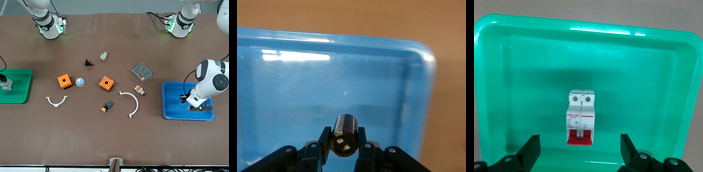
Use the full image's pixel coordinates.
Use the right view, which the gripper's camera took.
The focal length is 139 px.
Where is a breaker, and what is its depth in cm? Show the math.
Location: (580, 116)
Edge pixels: (580, 89), (580, 145)
Span in pixels = 145 - 89 = 56 px
True span ≈ 7.7 cm
Depth = focal length * true span / span in pixels = 139 * 7.7 / 56 = 19.1 cm
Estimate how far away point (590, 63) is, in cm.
22.4
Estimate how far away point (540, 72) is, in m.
0.227
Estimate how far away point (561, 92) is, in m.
0.234
